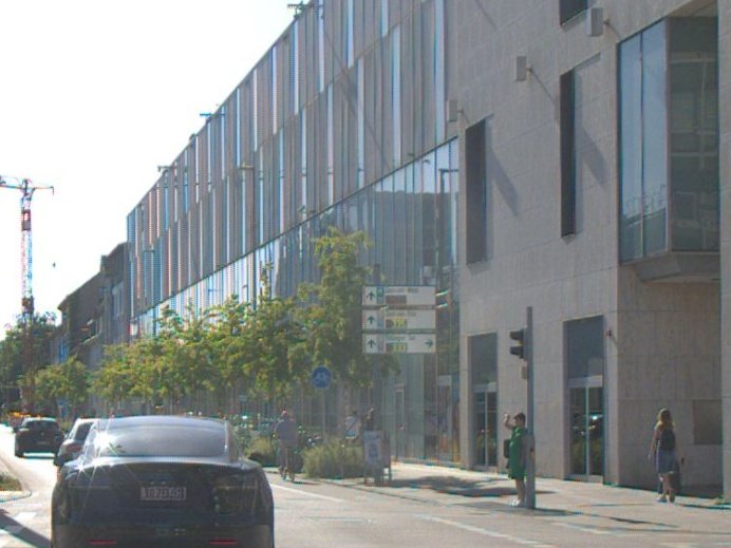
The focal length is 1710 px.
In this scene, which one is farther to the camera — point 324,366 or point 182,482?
point 324,366

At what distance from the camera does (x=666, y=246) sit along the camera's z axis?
115ft

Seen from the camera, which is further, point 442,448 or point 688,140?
point 442,448

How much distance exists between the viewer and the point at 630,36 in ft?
123

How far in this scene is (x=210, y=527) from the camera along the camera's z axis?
13.7 meters

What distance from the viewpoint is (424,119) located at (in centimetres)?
5354

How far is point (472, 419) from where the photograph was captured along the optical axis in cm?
4782

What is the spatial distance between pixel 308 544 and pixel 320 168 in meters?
48.6

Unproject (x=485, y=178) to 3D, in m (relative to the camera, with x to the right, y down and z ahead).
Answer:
(3.15, -2.39, 46.55)

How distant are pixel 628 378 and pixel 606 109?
5613 millimetres

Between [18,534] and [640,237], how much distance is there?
1850cm

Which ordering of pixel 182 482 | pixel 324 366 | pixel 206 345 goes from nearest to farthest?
pixel 182 482 → pixel 324 366 → pixel 206 345

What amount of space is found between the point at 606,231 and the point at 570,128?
12.0 feet

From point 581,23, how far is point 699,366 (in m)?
7.95

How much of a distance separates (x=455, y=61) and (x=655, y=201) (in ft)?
47.4

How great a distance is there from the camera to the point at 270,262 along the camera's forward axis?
57827mm

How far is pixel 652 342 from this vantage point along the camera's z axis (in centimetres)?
3765

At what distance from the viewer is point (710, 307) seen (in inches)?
1497

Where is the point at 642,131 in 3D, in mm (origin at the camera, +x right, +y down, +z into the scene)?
(5678, -2801, 36659)

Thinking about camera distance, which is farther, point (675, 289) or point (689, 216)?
point (675, 289)

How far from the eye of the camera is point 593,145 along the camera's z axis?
39099 millimetres

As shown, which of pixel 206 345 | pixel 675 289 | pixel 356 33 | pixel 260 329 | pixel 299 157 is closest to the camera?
pixel 675 289

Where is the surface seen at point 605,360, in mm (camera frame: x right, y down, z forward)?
(5201, 1815, 38132)
